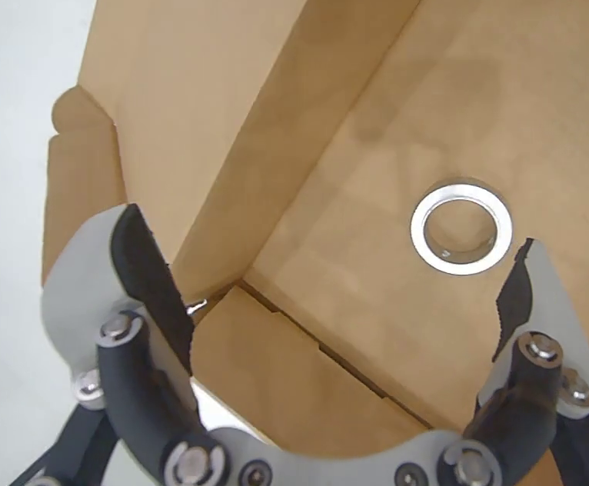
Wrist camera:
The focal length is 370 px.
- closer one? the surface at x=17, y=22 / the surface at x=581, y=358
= surface at x=581, y=358
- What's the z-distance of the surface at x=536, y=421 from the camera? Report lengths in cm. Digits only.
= 6.5
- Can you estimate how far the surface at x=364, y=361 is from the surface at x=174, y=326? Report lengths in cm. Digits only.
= 18.1
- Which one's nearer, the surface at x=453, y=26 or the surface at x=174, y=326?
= surface at x=174, y=326
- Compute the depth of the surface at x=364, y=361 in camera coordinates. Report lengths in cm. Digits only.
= 25.2
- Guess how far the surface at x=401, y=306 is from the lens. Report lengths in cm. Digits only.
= 22.4
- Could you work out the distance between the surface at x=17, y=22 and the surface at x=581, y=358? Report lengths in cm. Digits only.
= 165.2
